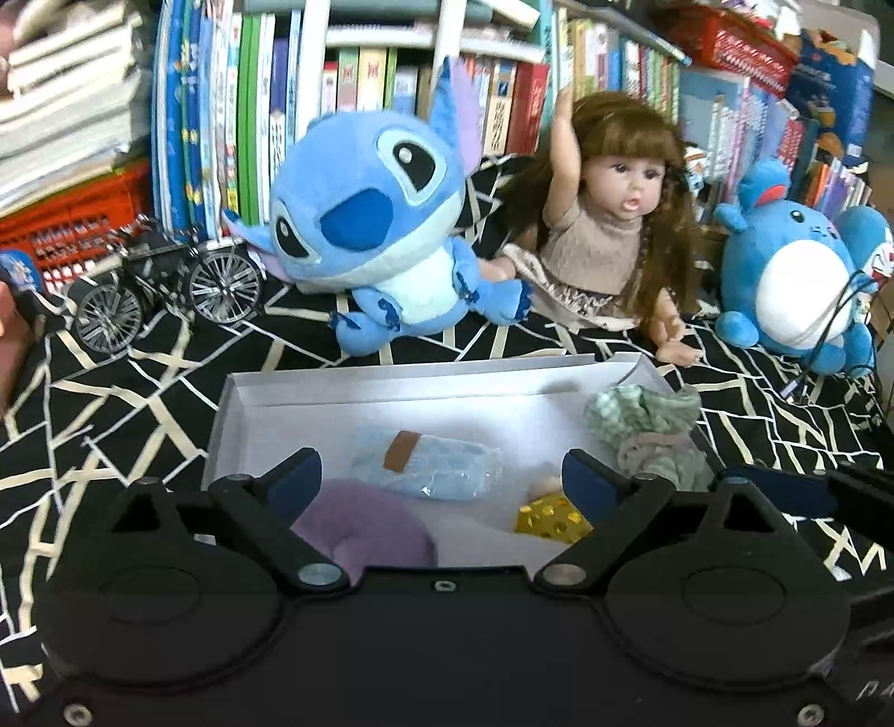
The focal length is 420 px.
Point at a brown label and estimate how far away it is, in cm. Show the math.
Pixel: (402, 448)
Edges: (390, 470), (410, 431)
Size in the image = sqrt((410 - 390)**2 + (470 - 431)**2) = 44 px
Physical size ~ 2.7 cm
Depth = focal length * physical size / size in the image = 420 * 2.7 / 44 = 25.8 cm
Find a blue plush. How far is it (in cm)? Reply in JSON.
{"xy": [367, 195], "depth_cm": 24.0}
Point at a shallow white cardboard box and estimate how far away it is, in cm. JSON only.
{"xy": [523, 407], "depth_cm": 28.8}
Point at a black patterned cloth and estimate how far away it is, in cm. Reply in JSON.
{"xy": [88, 425], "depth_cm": 21.9}
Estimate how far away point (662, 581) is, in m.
0.05
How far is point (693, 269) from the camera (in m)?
0.34
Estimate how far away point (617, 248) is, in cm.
34.6
